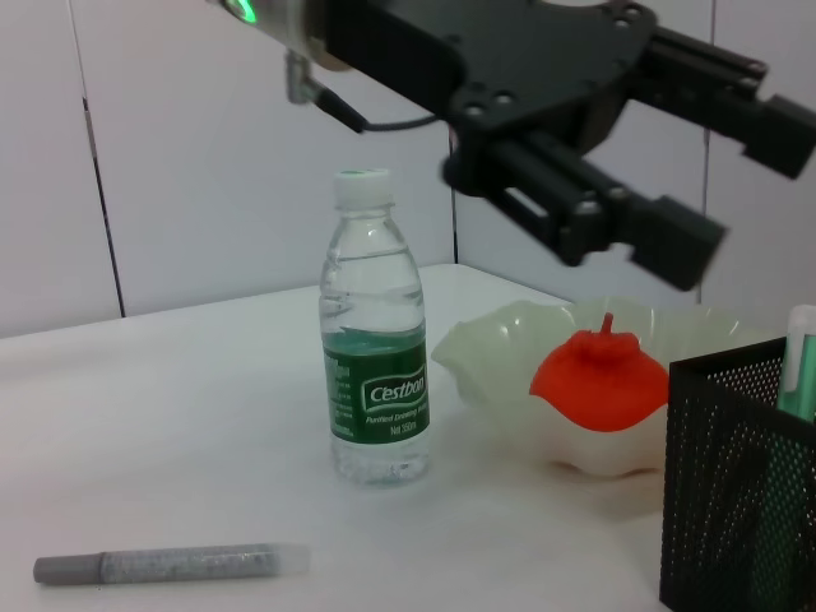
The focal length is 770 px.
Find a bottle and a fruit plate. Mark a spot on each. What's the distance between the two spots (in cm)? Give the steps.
Bottle: pixel (372, 305), depth: about 41.5 cm
Fruit plate: pixel (494, 353), depth: about 54.7 cm
Gap in the image plane: about 8.6 cm
Depth gap = 54.7 - 41.5 = 13.2 cm
Total distance = sqrt(gap in the image plane^2 + depth gap^2) = sqrt(8.6^2 + 13.2^2) = 15.8 cm
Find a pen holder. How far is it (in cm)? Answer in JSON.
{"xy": [741, 458], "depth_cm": 28.0}
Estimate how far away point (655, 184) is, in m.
0.646
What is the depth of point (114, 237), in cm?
79.8
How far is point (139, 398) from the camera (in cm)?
59.4
